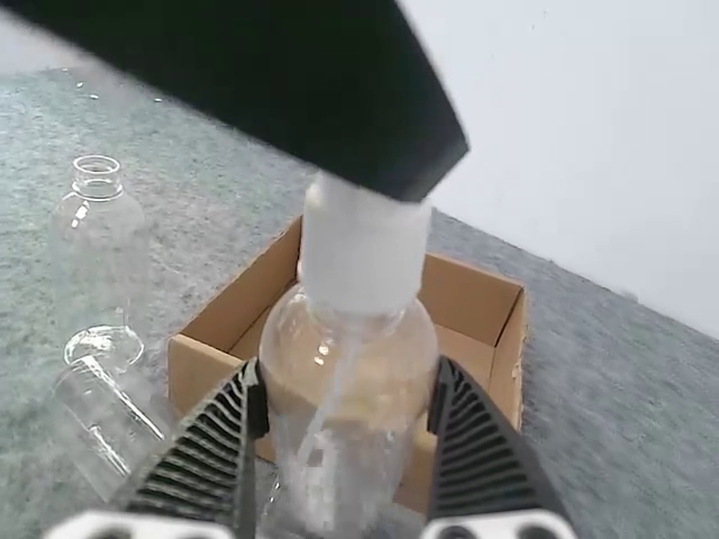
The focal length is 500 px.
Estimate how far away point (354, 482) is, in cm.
12.5
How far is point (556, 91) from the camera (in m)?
0.455
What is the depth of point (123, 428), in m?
0.246
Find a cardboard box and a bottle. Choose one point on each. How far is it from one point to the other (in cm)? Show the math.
Cardboard box: pixel (475, 305), depth ≈ 35.3 cm
Bottle: pixel (348, 343), depth ≈ 10.0 cm
Difference across the image ≈ 7.9 cm
Depth difference = 35.3 - 10.0 = 25.3 cm
Distance = √(difference across the image² + depth difference²) = √(7.9² + 25.3²) = 26.5 cm
